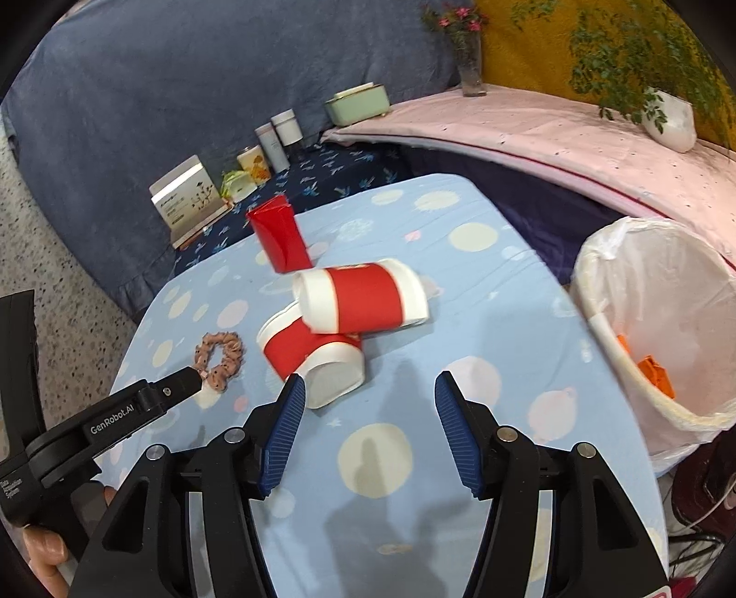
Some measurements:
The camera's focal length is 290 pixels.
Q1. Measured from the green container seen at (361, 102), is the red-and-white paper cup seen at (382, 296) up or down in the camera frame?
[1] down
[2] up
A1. [1] down

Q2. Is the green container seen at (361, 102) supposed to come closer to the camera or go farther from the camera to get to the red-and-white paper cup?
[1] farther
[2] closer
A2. [2] closer

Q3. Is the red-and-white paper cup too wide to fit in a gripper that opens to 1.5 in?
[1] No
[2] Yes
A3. [2] Yes

